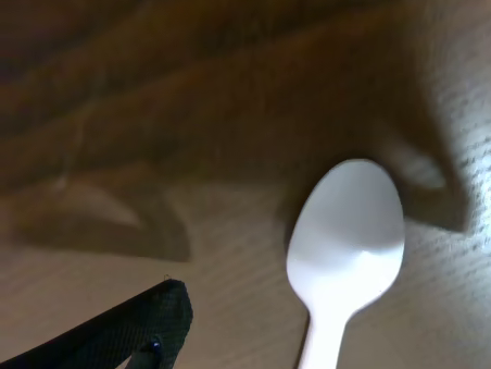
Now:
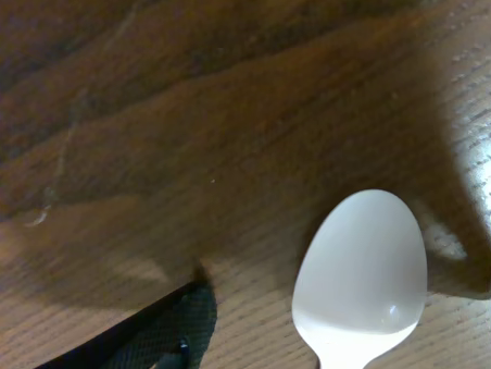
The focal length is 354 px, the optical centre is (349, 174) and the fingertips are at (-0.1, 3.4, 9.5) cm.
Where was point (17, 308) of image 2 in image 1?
[30, 255]
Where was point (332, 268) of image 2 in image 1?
[323, 227]
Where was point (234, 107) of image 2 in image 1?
[238, 85]
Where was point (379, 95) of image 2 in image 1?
[366, 78]
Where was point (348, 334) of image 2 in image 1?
[336, 284]
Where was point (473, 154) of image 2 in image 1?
[446, 130]
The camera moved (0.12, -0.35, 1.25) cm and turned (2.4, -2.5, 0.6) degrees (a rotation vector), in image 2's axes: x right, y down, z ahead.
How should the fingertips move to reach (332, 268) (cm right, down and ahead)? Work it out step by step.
Match in image 1: (323, 227)
Lens distortion: small
Without the rotation = (323, 227) rotated by (-2.4, 2.5, -0.6) degrees = (339, 242)
Shift in y = 242 − 268 = -26 px
Pixels from centre = 242 − 174 = 68 px
Depth = (focal length × move down − pixels from centre × move ahead) / shift = (354 × (-0.35) − 68 × 1.25) / (-26) = (-123.9 − 85) / (-26) = -208.9 / (-26) = 8.0 cm
Right of the camera = (x − centre x) × depth / focal length = (332 − 349) × 8.0 / 354 = -0.4 cm
Down from the camera = (y − centre y) × depth / focal length = (268 − 174) × 8.0 / 354 = 2.1 cm
From the fingertips = (right, down, depth) − fingertips = (-0.4, 2.1, 8.0) − (-0.1, 3.4, 9.5) = (-0.3, -1.3, -1.5) cm
Between the fingers? maybe
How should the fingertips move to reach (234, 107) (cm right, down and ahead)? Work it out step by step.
Match in image 1: (238, 85)
Lens distortion: small
Without the rotation = (238, 85) rotated by (-2.4, 2.5, -0.6) degrees = (255, 103)
Shift in x = 255 − 234 = 21 px
Pixels from centre = 255 − 349 = -94 px
Depth = (focal length × move right − pixels from centre × move ahead) / shift = (354 × 0.12 − (-94) × 1.25) / 21 = (42.48 − (-117.5)) / 21 = 159.98 / 21 = 7.6 cm
Right of the camera = (x − centre x) × depth / focal length = (234 − 349) × 7.6 / 354 = -2.5 cm
Down from the camera = (y − centre y) × depth / focal length = (107 − 174) × 7.6 / 354 = -1.4 cm
From the fingertips = (right, down, depth) − fingertips = (-2.5, -1.4, 7.6) − (-0.1, 3.4, 9.5) = (-2.4, -4.8, -1.9) cm
Between the fingers? no
